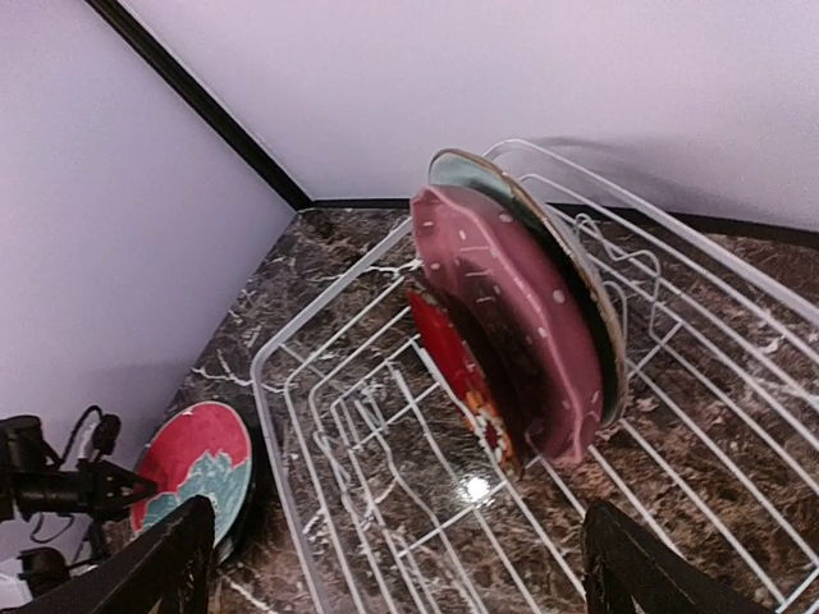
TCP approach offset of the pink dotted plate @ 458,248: 0.213 metres
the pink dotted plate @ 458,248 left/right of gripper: right
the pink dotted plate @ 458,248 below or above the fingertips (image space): above
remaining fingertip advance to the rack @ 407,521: 0.163 metres
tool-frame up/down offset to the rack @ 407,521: 0.216 metres down
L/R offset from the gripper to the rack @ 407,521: 0.007 metres to the right
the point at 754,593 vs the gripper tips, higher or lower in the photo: lower
